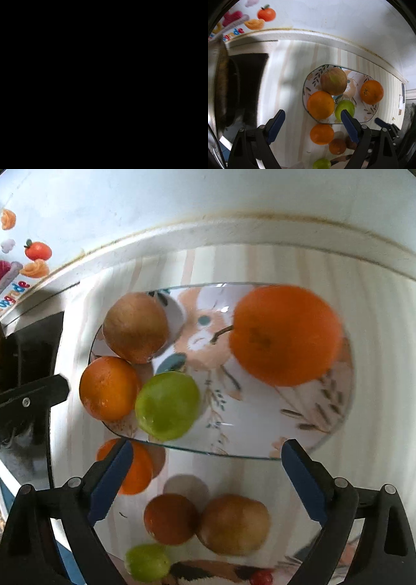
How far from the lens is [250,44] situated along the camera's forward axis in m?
0.210

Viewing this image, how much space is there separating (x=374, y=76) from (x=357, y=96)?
0.142 m

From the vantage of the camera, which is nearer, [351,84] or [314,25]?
[314,25]

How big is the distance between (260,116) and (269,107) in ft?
0.147

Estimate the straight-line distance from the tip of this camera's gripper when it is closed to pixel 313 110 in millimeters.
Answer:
31

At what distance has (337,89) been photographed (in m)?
0.170

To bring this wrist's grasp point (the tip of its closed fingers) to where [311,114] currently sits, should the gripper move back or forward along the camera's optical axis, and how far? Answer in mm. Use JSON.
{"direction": "forward", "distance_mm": 42}

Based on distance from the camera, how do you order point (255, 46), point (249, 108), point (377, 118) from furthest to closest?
point (255, 46) → point (249, 108) → point (377, 118)

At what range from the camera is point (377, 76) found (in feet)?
0.857

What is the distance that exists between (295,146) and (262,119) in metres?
0.129

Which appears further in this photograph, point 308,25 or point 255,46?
point 255,46

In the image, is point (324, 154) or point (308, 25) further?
point (324, 154)

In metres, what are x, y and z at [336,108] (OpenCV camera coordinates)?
(0.058, 0.049, 0.177)

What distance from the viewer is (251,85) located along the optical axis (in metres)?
0.192

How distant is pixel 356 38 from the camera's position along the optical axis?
0.187 metres

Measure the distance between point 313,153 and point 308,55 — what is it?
0.317 m

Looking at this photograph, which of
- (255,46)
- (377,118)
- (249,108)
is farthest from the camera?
(255,46)

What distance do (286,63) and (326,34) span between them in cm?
15.1

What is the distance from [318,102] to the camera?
0.516 feet

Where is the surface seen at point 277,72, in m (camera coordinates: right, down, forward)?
(-0.101, -0.045, 0.212)

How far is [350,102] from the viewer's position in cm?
17.6

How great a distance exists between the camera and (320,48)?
0.777 ft

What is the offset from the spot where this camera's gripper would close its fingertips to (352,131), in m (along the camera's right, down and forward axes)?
(0.045, 0.015, -0.058)

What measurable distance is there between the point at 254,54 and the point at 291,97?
0.203m

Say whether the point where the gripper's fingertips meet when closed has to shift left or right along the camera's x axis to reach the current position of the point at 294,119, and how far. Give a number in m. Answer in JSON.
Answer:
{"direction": "left", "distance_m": 0.050}

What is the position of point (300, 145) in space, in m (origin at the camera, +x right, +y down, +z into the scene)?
(-0.038, 0.175, 0.193)

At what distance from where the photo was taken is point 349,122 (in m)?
0.083
